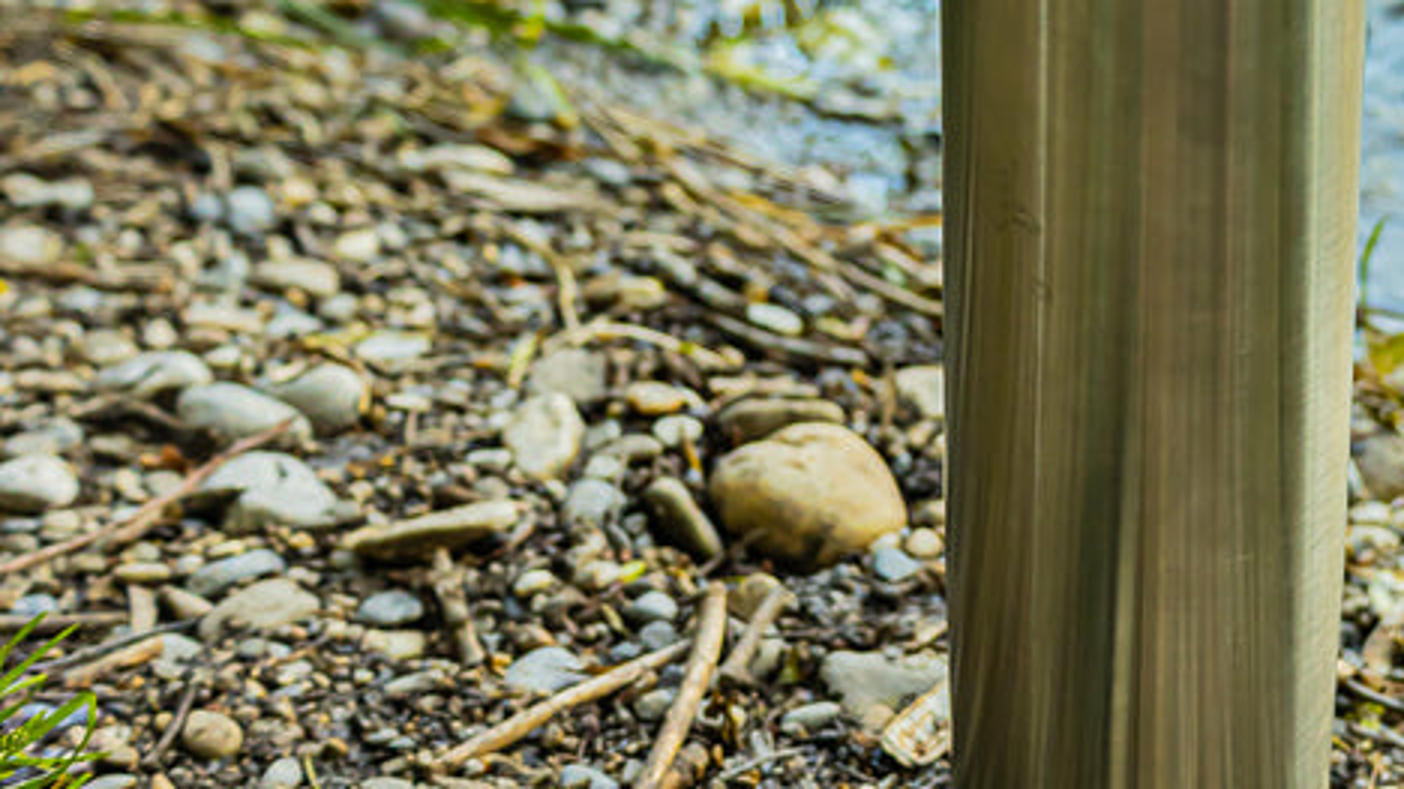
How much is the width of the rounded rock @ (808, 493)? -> Probably around 4.5 centimetres.
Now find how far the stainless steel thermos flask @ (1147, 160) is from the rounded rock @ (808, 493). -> They're about 23.6 centimetres apart.
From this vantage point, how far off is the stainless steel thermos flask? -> About 54.2 centimetres from the camera.
